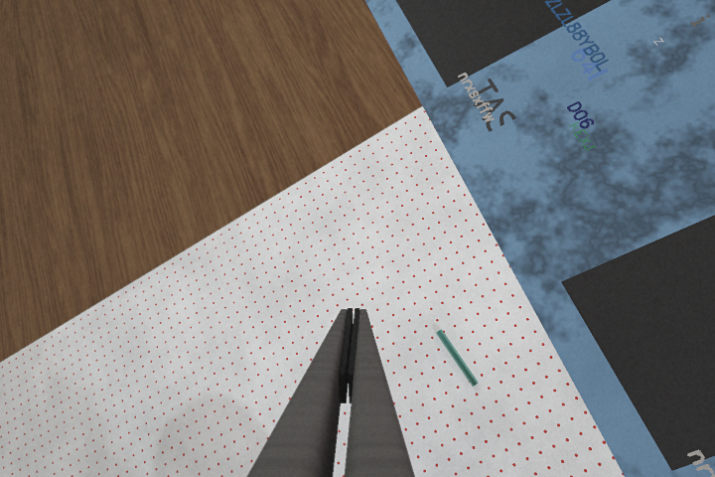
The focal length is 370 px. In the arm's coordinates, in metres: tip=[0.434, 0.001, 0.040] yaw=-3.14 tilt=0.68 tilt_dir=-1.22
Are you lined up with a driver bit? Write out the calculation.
Driver bit: pixel (457, 358)
Spot straight below the gripper: (403, 325)
Offset right in the picture ≈ 0.036 m
Offset up in the picture ≈ -0.020 m
Picture right, in the arm's axes = (cos(yaw), sin(yaw)) = (cos(-3.14), sin(-3.14)) = (-1.000, -0.002)
Picture up, in the arm's axes = (-sin(yaw), cos(yaw)) = (0.002, -1.000)
Move = offset right · picture right + offset up · picture up = 0.036 · (-1.000, -0.002) + (-0.020) · (0.002, -1.000) = (-0.036, 0.020) m
Target = tip + move = (0.434, 0.001) + (-0.036, 0.020) = (0.398, 0.021) m
Distance to move = √((-0.036)² + 0.020²) = 0.041 m
Lined up (within 0.02 m)? 0.041 ≥ 0.02, so no
